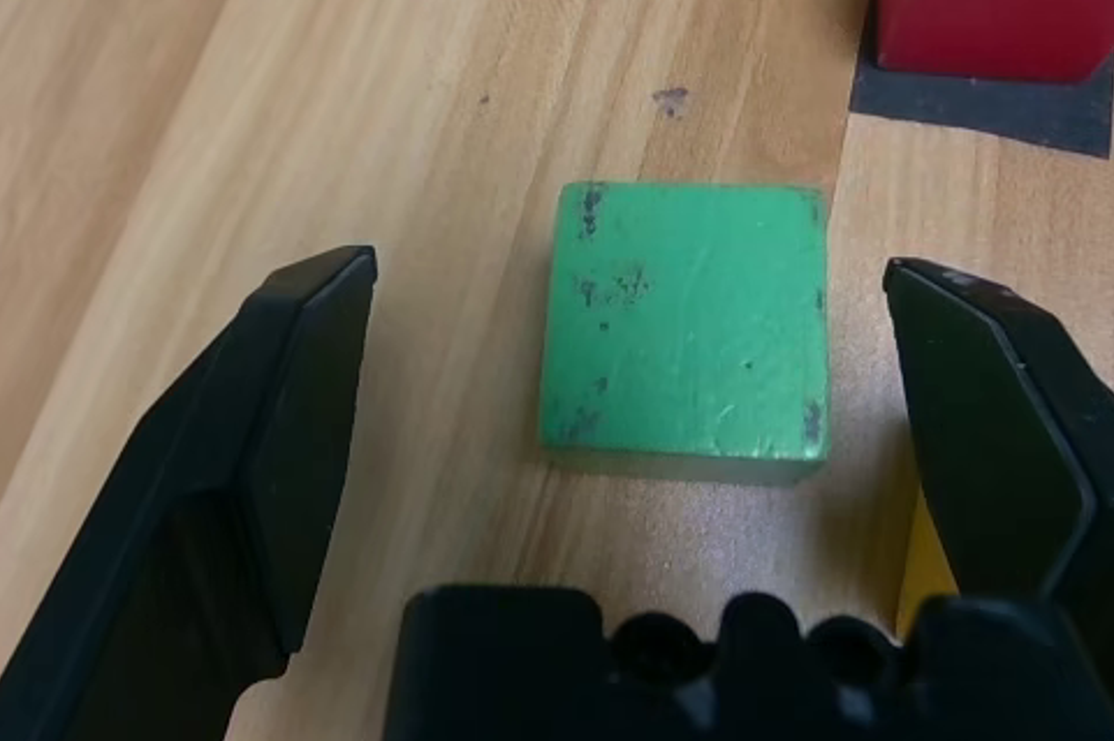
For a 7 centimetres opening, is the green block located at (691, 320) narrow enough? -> Yes
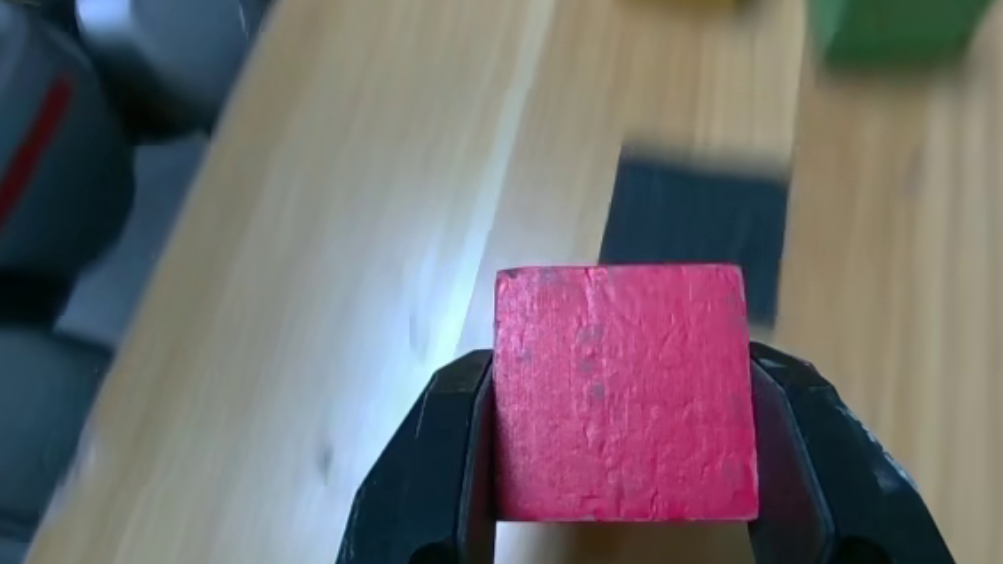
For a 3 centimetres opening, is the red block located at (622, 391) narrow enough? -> No
